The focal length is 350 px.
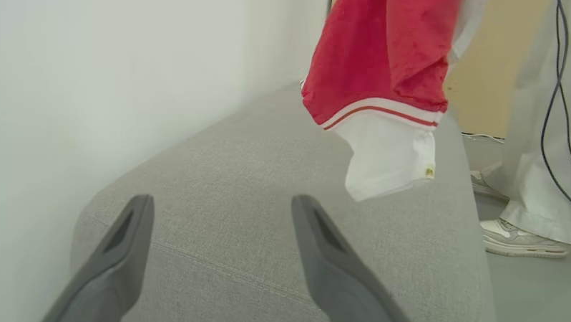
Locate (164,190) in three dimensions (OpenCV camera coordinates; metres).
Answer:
(-0.165, 0.041, 0.461)

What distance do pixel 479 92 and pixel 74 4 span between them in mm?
1530

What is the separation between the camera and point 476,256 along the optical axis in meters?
0.43

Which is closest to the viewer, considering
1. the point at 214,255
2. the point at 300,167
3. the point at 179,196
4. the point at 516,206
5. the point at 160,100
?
the point at 214,255

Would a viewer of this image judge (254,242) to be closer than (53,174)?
Yes

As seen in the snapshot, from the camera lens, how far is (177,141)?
2.669ft

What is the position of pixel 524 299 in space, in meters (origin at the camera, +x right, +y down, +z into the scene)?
(0.491, 0.287, 0.789)

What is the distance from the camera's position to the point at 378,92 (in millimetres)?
350

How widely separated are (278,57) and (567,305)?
102.5cm

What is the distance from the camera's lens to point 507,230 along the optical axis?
0.94 meters

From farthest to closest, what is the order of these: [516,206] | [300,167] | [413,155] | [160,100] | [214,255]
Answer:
1. [516,206]
2. [160,100]
3. [300,167]
4. [214,255]
5. [413,155]

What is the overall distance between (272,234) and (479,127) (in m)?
1.44

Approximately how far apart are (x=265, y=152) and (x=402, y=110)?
0.938 ft

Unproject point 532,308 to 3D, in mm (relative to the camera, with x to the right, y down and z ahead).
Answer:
(493, 297, 765)

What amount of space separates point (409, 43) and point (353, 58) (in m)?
0.08

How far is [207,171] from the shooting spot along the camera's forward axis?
0.51m

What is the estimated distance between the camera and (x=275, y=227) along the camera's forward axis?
41.0cm

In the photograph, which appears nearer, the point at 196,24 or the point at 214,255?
the point at 214,255

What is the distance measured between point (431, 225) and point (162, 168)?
1.229 feet

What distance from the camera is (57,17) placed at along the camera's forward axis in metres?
0.46

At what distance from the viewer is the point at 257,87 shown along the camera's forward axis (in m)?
1.18

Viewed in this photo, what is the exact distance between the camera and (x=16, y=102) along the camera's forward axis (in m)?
0.43

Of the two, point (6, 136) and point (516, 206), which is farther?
point (516, 206)
